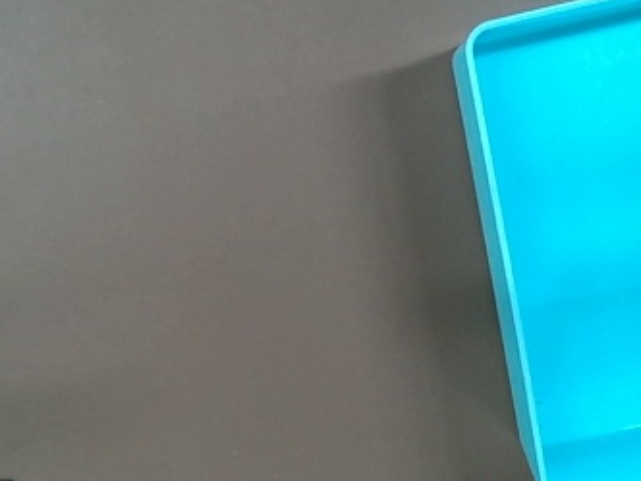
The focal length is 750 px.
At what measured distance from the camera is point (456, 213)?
0.52 meters

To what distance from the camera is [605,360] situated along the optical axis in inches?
21.63

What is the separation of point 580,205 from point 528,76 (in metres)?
0.10

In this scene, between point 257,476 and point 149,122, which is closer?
point 149,122

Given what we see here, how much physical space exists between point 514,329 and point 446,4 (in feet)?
0.71

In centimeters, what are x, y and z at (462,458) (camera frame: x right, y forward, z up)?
(10.5, 56.2, -16.2)

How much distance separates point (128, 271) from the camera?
1.742 feet

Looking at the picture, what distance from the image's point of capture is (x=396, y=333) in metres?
0.54

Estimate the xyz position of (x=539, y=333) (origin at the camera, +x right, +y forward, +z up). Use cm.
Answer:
(15.8, 54.5, -6.7)

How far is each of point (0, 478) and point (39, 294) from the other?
0.15 meters

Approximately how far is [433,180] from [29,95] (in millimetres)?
284

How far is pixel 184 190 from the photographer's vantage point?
20.44 inches

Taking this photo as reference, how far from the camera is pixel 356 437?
1.833 ft

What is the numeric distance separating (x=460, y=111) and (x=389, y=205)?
8.0cm

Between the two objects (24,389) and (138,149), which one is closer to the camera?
(138,149)

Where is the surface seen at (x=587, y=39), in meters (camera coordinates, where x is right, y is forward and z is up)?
(0.178, 0.503, 0.134)

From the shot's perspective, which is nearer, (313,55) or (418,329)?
(313,55)

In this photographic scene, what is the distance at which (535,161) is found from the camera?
52.0 centimetres

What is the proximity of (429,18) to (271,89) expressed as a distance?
115mm

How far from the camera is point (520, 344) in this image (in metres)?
0.45

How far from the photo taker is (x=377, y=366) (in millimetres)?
547
